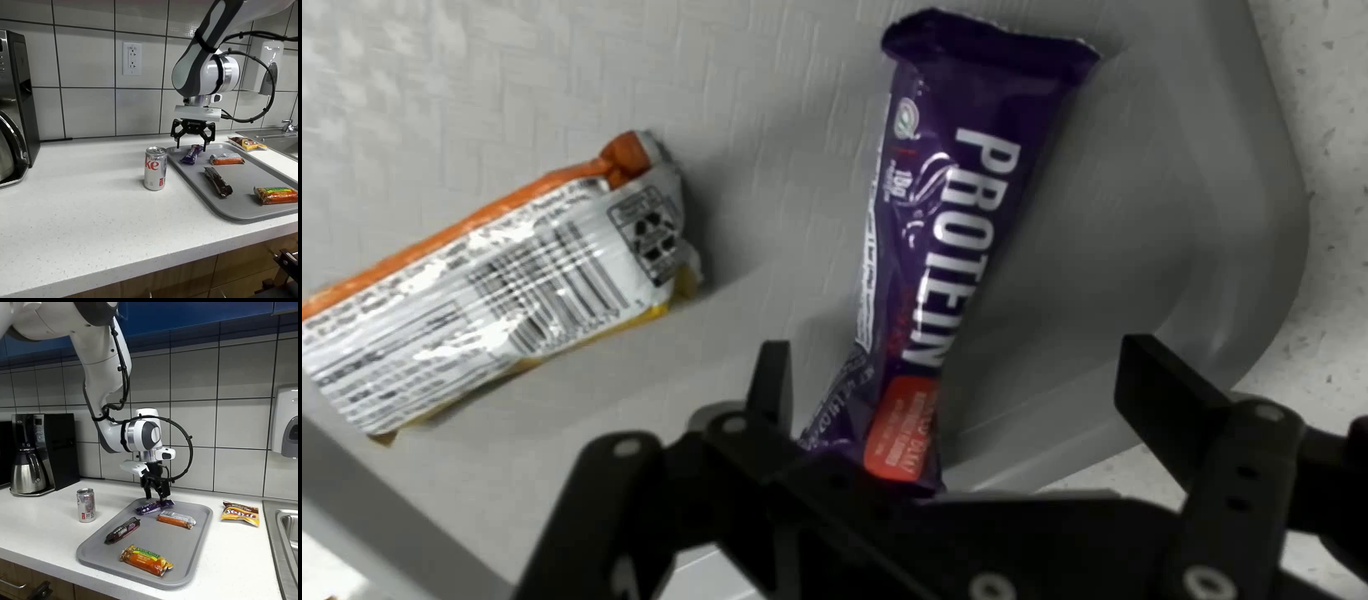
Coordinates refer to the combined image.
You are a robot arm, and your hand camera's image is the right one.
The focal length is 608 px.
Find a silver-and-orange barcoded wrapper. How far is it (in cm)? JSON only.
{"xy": [511, 287], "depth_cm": 14.8}
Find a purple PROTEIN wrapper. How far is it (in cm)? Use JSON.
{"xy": [956, 237], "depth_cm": 14.3}
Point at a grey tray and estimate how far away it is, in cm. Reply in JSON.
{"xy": [777, 142], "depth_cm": 15.9}
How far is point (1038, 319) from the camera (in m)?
0.181
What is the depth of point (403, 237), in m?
0.170
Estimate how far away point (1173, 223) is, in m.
0.168
